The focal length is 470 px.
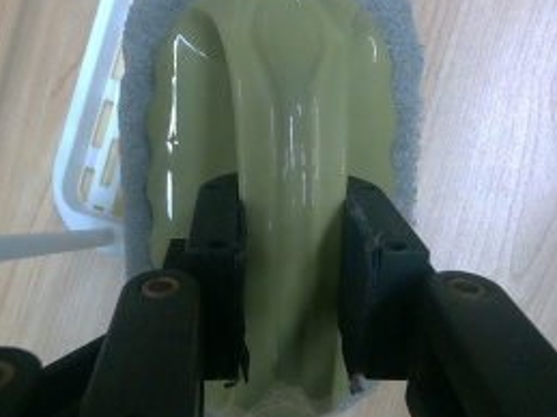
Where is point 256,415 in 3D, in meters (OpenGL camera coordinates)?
(-0.005, -0.043, -0.098)

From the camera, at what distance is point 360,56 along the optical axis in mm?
109

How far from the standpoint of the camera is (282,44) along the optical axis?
93mm

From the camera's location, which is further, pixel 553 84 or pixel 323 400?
pixel 553 84

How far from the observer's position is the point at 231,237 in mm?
80

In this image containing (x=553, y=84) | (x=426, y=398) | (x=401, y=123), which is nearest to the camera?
(x=426, y=398)

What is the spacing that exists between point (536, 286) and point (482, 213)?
3.7 centimetres

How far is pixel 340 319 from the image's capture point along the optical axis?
3.73 inches

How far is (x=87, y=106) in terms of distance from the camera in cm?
20.2

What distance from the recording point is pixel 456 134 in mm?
206

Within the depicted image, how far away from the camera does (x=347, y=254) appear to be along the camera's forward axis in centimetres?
9.1

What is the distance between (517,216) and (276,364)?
15.3 cm

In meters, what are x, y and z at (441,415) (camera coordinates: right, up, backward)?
(0.023, -0.030, -0.070)

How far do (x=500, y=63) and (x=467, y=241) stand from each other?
0.077 metres

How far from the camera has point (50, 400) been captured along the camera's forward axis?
0.062 metres

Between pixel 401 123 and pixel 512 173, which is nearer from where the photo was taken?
pixel 401 123

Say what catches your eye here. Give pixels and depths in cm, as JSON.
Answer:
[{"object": "small white slotted rack", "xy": [82, 157], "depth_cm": 20.6}, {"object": "pale green scrubber", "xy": [272, 80], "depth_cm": 9.2}]

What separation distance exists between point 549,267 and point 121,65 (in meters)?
0.206
